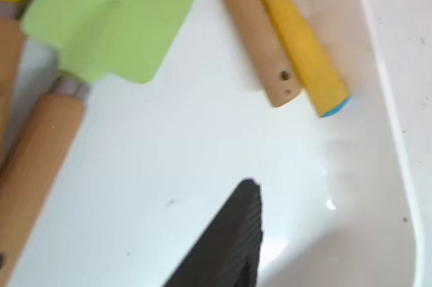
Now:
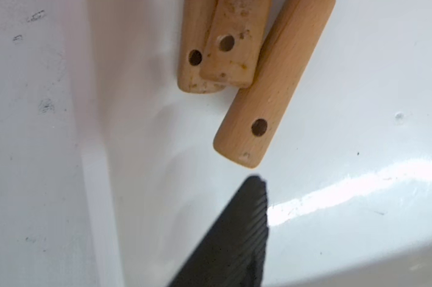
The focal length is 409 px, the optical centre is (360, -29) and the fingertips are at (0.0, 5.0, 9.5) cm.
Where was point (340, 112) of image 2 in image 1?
[104, 217]
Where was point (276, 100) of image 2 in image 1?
[16, 228]
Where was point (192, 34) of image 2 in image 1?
out of view
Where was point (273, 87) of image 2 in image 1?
[11, 214]
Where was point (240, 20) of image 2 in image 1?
out of view
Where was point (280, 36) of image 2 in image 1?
[19, 158]
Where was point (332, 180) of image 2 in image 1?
out of view
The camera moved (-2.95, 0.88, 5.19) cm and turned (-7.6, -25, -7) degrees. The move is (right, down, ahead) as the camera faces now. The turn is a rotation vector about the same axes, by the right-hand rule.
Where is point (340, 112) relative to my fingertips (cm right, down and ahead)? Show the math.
Same point in image 1: (104, 217)
Lens distortion: small
Corrected for the turn = (104, 217) rotated by (7.6, 25, 7) degrees = (298, 102)
Disparity in x = 298 − 340 = -42 px
Pixels from centre = 298 − 360 = -62 px
Depth = (focal length × move right − pixels from centre × move ahead) / disparity = (409 × (-2.95) − (-62) × 5.19) / (-42) = (-1206.55 − (-321.78)) / (-42) = -884.77 / (-42) = 21.1 cm
Right of the camera ≈ -1.0 cm
Down from the camera ≈ 6.8 cm
From the fingertips = (right, down, depth) − fingertips = (-1.0, 6.8, 21.1) − (0.0, 5.0, 9.5) = (-1.0, 1.8, 11.6) cm
Between the fingers? no
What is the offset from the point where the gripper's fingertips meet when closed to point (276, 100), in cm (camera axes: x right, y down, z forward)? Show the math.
Same point in image 1: (16, 228)
Lens distortion: small
Corrected for the turn = (16, 228) rotated by (7.6, 25, 7) degrees = (243, 91)
Disparity in x = 243 − 276 = -33 px
Pixels from centre = 243 − 360 = -117 px
Depth = (focal length × move right − pixels from centre × move ahead) / disparity = (409 × (-2.95) − (-117) × 5.19) / (-33) = (-1206.55 − (-607.23)) / (-33) = -599.32 / (-33) = 18.2 cm
Right of the camera ≈ -3.8 cm
Down from the camera ≈ 5.4 cm
From the fingertips = (right, down, depth) − fingertips = (-3.8, 5.4, 18.2) − (0.0, 5.0, 9.5) = (-3.8, 0.4, 8.7) cm
Between the fingers? no
